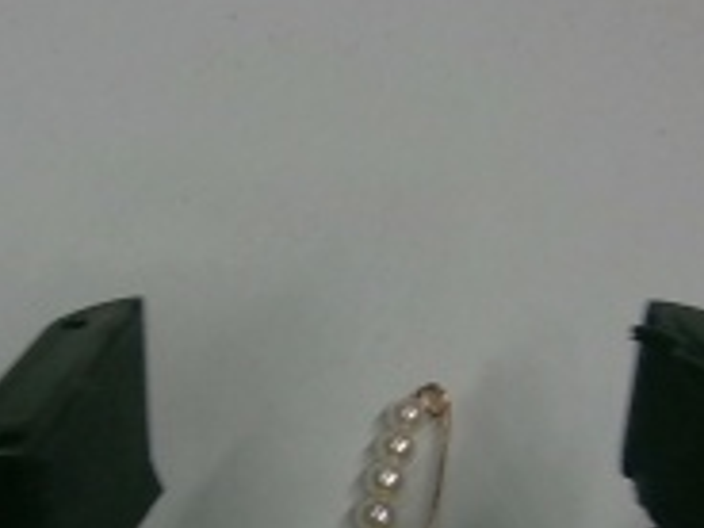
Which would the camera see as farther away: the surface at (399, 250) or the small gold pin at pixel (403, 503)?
surface at (399, 250)

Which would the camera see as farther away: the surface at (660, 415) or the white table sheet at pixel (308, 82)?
white table sheet at pixel (308, 82)

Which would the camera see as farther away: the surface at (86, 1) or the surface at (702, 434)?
surface at (86, 1)

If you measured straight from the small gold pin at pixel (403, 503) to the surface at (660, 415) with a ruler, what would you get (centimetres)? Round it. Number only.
4

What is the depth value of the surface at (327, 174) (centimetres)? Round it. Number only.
16

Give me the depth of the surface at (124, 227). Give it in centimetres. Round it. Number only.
15

